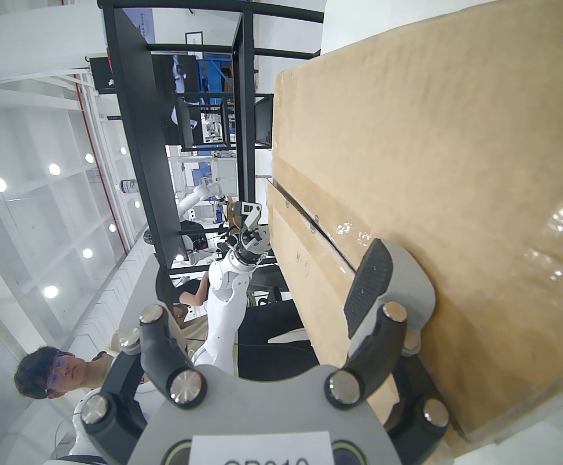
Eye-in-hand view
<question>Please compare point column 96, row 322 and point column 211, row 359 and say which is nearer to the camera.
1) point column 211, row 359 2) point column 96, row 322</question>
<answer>1) point column 211, row 359</answer>
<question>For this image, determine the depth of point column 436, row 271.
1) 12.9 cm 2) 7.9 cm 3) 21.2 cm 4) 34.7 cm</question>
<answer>2) 7.9 cm</answer>
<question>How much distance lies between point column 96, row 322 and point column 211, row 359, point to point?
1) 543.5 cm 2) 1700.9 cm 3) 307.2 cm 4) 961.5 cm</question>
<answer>1) 543.5 cm</answer>
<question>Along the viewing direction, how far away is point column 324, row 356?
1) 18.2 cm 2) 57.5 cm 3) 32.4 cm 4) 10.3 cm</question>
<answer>1) 18.2 cm</answer>
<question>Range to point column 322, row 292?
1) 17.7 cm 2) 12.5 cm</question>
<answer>1) 17.7 cm</answer>
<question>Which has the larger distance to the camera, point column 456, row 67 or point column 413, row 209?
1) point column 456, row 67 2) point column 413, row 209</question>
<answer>2) point column 413, row 209</answer>
